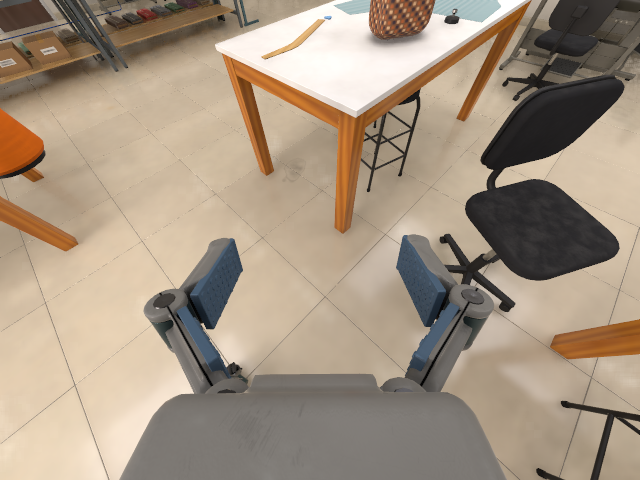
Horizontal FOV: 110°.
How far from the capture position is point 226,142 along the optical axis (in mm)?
2138

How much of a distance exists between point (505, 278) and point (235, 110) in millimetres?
2821

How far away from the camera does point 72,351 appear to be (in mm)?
1220

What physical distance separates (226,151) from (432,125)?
197.8 centimetres

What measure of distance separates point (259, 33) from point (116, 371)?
1960 millimetres

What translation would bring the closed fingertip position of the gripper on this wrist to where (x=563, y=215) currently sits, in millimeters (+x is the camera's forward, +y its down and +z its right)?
(723, -101, 933)

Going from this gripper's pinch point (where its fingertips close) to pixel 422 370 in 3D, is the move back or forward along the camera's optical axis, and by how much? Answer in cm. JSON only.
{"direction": "back", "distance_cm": 6.5}

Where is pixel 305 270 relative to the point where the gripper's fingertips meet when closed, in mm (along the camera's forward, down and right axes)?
(1289, 186, -91)

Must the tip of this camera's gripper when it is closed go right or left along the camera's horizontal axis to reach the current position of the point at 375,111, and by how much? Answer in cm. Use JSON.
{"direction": "right", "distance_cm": 23.3}

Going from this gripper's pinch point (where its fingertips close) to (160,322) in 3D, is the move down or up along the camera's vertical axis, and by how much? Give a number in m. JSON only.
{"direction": "down", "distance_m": 0.024}

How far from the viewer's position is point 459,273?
129.8cm

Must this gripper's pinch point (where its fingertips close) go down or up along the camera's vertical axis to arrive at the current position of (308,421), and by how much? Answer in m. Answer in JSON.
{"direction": "down", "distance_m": 0.029}

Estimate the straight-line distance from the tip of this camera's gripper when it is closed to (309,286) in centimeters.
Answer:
126.5

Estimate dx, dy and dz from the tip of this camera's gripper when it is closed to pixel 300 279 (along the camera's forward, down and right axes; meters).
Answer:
(1.258, 0.238, -0.120)

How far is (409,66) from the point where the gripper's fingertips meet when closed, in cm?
120.1

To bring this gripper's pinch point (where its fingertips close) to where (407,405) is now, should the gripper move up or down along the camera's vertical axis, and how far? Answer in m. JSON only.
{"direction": "down", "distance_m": 0.028}

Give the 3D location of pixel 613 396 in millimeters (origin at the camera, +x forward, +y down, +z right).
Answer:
(1045, 729, 1367)

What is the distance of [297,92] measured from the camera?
99.5 cm

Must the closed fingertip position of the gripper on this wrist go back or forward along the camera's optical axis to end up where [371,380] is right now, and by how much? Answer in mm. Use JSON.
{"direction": "back", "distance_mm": 80}

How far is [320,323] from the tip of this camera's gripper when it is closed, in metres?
1.209
